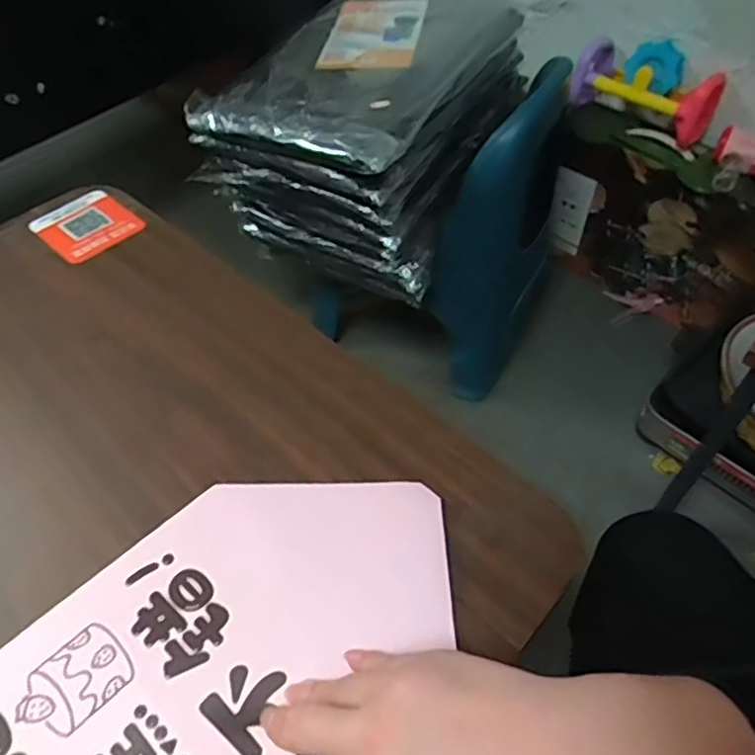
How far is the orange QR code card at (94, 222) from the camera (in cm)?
59.3
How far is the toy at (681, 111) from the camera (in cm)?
106.5
